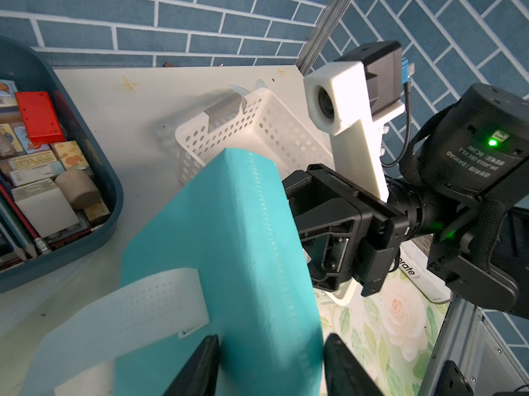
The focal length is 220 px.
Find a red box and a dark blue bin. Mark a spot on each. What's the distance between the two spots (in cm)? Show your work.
Red box: at (34, 105), depth ≈ 25.5 cm
Dark blue bin: at (8, 58), depth ≈ 25.0 cm
Difference in the image plane ≈ 5.3 cm
Depth difference = 25.5 − 25.0 = 0.5 cm
Straight-line distance = √(difference in the image plane² + depth difference²) = √(5.3² + 0.5²) = 5.3 cm
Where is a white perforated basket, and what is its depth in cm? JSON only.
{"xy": [250, 122], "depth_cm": 43.0}
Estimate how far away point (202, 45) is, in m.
0.445
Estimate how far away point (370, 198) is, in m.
0.156
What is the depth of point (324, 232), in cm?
14.1
